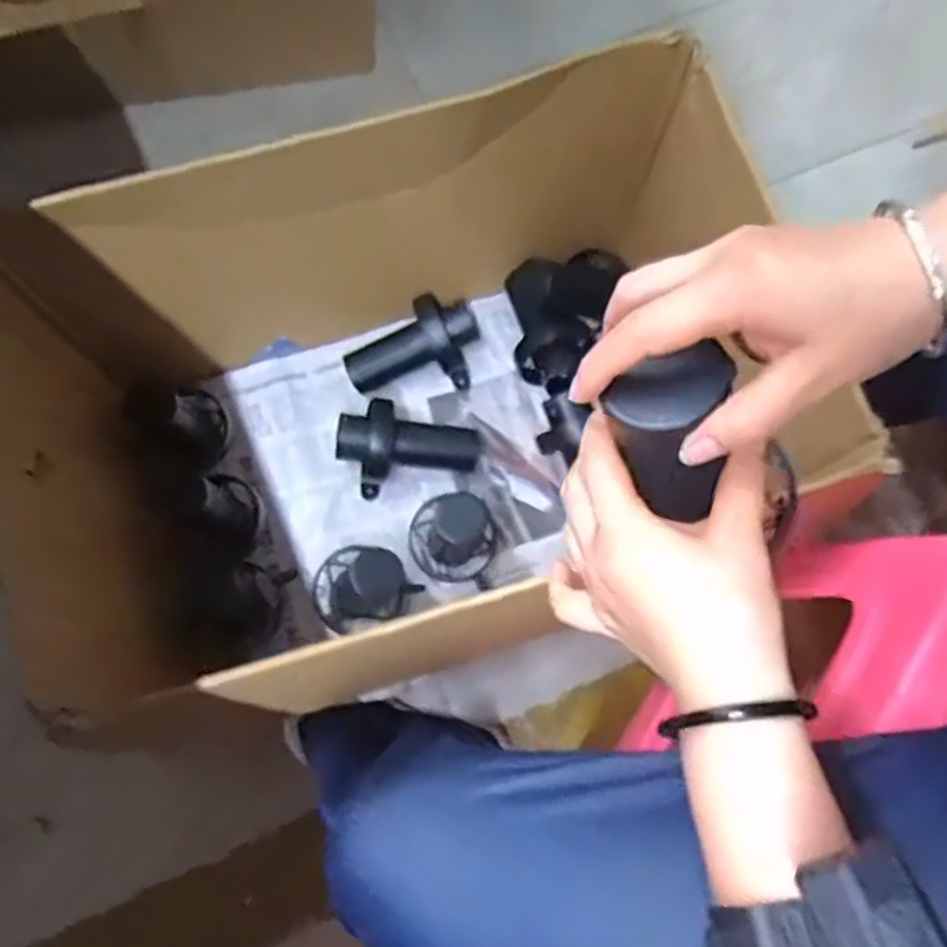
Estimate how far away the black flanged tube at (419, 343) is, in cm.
94.5
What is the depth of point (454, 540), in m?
0.810
